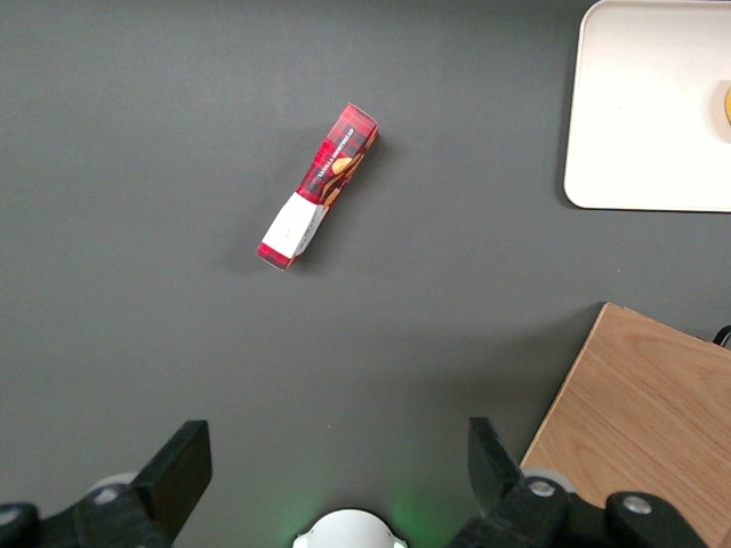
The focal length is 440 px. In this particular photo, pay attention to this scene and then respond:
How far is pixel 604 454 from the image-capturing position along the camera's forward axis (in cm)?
52.1

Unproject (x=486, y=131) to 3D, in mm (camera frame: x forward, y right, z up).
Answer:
(594, 158, 199)

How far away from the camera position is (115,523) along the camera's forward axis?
0.093 meters

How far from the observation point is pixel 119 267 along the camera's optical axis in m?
0.619

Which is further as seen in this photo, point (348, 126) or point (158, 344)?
point (158, 344)

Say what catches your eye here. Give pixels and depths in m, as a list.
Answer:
- cream tray (651,103): 0.592 m
- red cookie box (320,185): 0.503 m
- wooden two-drawer cabinet (640,422): 0.489 m

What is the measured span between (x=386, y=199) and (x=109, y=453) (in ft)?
1.873

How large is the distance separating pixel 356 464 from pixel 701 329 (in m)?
0.551

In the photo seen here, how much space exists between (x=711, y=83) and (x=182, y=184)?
0.722m

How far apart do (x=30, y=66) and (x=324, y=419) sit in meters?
0.617

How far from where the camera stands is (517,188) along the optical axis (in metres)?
0.607

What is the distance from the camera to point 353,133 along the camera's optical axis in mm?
494

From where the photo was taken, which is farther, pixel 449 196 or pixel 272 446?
pixel 272 446

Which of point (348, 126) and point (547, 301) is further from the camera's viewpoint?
point (547, 301)

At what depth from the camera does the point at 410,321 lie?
639 millimetres

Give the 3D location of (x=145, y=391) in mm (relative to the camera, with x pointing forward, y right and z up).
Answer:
(655, -332, -165)

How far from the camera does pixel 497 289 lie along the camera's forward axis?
2.075 feet

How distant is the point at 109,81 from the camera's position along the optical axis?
0.573 meters
